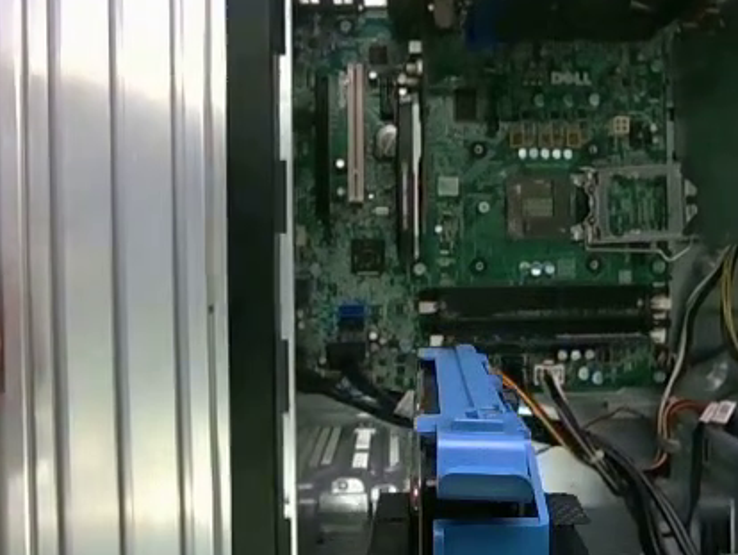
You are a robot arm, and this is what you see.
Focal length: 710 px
* **the spot at [614, 120] observed depth:** 43.5 cm
* **distance from camera to the spot at [491, 202]:** 45.2 cm
* **measured depth of the spot at [555, 109]:** 44.8 cm
* **the spot at [24, 534] camera depth:** 48.6 cm
* **Euclidean the spot at [40, 438]–the spot at [24, 534]:** 6.4 cm
* **camera-to-spot at [687, 241] distance:** 43.5 cm
* **the spot at [40, 438] depth estimate:** 48.4 cm
* **camera range to the spot at [113, 222]:** 48.1 cm
